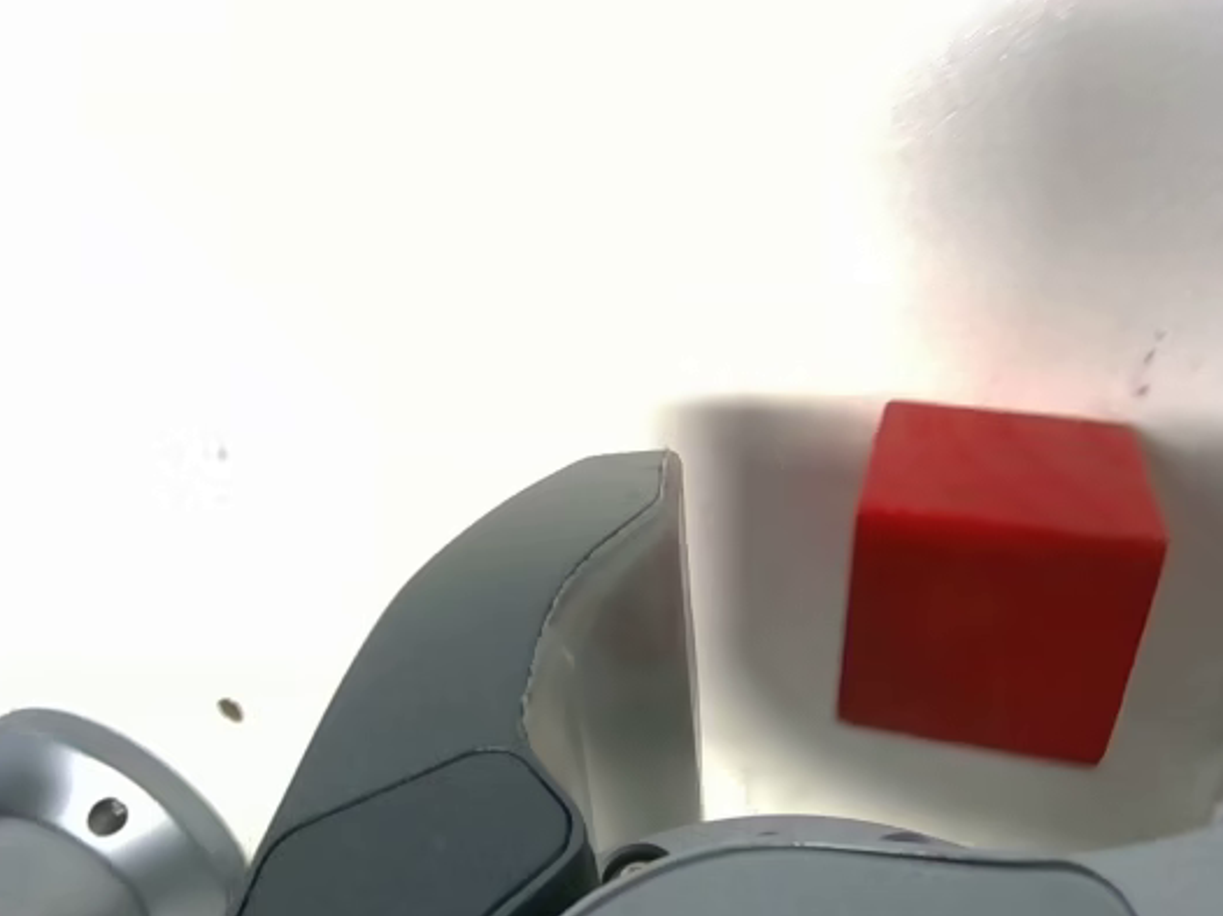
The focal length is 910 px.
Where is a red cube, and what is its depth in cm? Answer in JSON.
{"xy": [1003, 577], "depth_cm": 12.2}
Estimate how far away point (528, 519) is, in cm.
10.4
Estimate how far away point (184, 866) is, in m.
0.286
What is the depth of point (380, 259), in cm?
17.1
